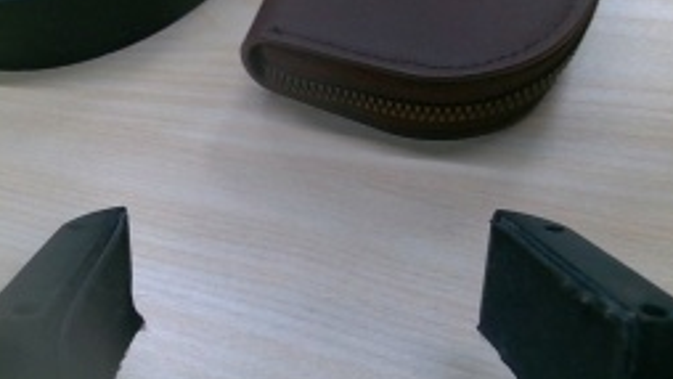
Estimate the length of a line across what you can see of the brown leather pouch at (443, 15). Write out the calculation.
Real size ≈ 8.2 cm
Opposite edges: (258, 15), (589, 15)
Size in the image = 589 − 258 = 331 px
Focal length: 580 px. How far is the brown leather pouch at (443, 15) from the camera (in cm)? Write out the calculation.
Depth = focal length × real size / size in the image = 580 × 8.2 / 331 = 14.4 cm
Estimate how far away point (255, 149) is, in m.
0.164
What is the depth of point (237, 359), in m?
0.133
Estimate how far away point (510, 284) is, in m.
0.090
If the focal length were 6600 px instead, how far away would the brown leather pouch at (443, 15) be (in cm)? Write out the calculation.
Depth = focal length × real size / size in the image = 6600 × 8.2 / 331 = 163.5 cm
